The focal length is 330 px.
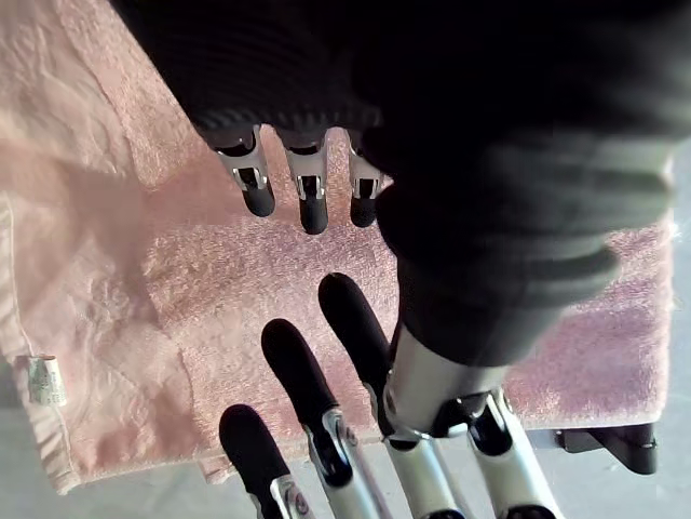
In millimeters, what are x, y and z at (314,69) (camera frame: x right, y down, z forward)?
(-8, -39, 63)

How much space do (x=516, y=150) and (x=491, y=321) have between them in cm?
3.3

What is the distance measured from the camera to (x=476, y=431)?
3.84 inches

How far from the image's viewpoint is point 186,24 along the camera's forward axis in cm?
6.0

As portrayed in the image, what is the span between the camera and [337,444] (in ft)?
0.39

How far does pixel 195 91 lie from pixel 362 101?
0.04m

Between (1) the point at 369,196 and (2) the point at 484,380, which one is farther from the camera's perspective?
(1) the point at 369,196

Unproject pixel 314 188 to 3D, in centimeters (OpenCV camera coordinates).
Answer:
(-2.1, -4.2, 16.9)

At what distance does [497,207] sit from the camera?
0.05 m

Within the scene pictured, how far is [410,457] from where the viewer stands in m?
0.11

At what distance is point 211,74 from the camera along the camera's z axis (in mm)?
69

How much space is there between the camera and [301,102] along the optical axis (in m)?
0.07

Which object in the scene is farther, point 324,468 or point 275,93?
point 324,468

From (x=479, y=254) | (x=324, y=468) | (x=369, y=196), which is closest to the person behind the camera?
(x=479, y=254)

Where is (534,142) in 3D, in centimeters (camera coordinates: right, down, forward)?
(2.7, -1.9, 4.8)

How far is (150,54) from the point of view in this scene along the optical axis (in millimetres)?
69

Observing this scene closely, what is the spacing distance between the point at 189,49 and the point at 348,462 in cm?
12.6

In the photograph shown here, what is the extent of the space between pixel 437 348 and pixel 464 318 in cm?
1.3

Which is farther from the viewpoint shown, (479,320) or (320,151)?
(320,151)

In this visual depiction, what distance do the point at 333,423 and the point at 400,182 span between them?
0.317ft

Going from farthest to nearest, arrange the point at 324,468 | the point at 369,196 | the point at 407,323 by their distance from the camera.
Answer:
the point at 369,196
the point at 324,468
the point at 407,323

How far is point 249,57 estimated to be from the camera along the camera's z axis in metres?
0.07

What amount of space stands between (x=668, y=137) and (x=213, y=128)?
94mm
